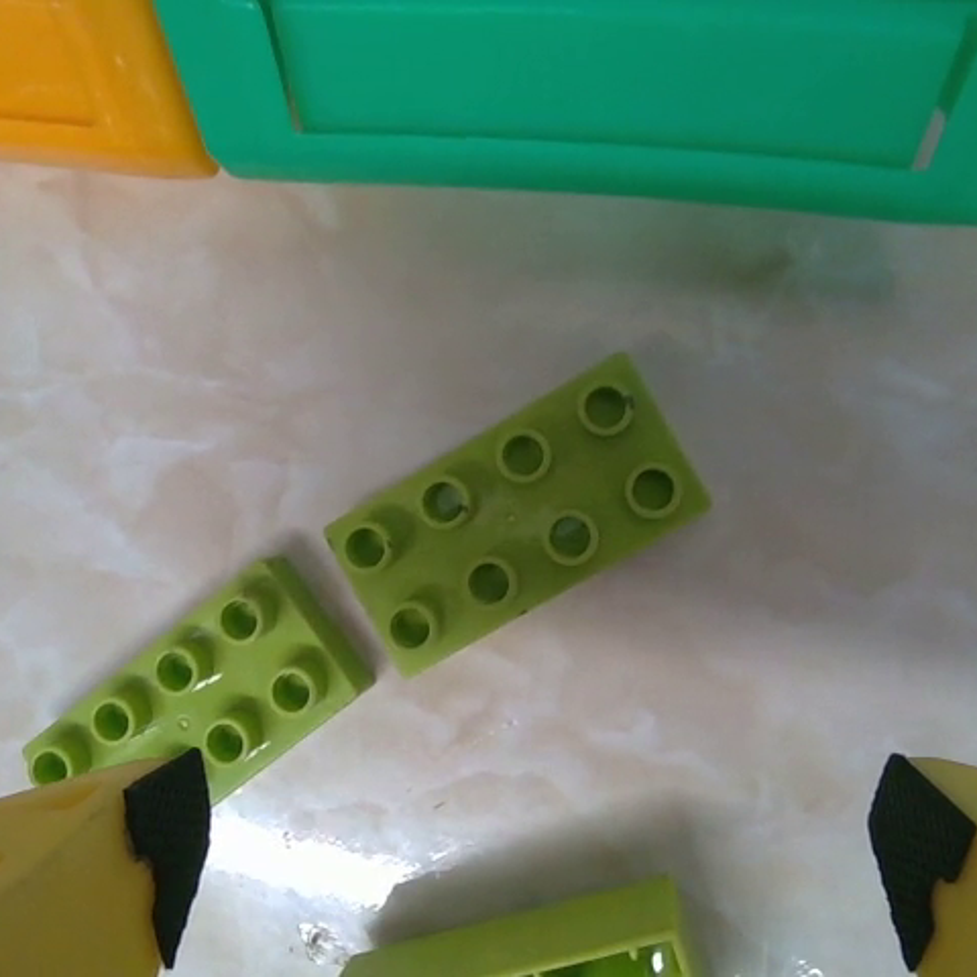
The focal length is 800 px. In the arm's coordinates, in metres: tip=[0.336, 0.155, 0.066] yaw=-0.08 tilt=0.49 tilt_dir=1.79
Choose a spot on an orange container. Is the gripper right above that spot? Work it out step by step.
Orange container: at (58, 82)
Going straight down, the gripper lands at: (580, 691)
Gap right in the image ~ -0.075 m
Gap up in the image ~ 0.098 m
Image right, in the arm's axes = (cos(yaw), sin(yaw)) = (cos(-0.08), sin(-0.08)) = (0.997, -0.080)
Image up, in the arm's axes = (-sin(yaw), cos(yaw)) = (0.080, 0.997)
Move = gap right * image right + gap up * image up = -0.075 * (0.997, -0.080) + 0.098 * (0.080, 0.997) = (-0.067, 0.104) m
Target = tip + move = (0.336, 0.155) + (-0.067, 0.104) = (0.269, 0.259) m
Length of the move = sqrt((-0.067)**2 + 0.104**2) = 0.124 m
Lined up (within 0.02 m)? 0.124 >= 0.02, so no
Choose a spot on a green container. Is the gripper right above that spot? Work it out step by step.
Green container: at (904, 110)
Going straight down, the gripper lands at: (580, 691)
Gap right in the image ~ 0.046 m
Gap up in the image ~ 0.087 m
Image right, in the arm's axes = (cos(yaw), sin(yaw)) = (cos(-0.08), sin(-0.08)) = (0.997, -0.080)
Image up, in the arm's axes = (-sin(yaw), cos(yaw)) = (0.080, 0.997)
Move = gap right * image right + gap up * image up = 0.046 * (0.997, -0.080) + 0.087 * (0.080, 0.997) = (0.053, 0.083) m
Target = tip + move = (0.336, 0.155) + (0.053, 0.083) = (0.389, 0.238) m
Length of the move = sqrt(0.053**2 + 0.083**2) = 0.098 m
Lined up (within 0.02 m)? 0.098 >= 0.02, so no
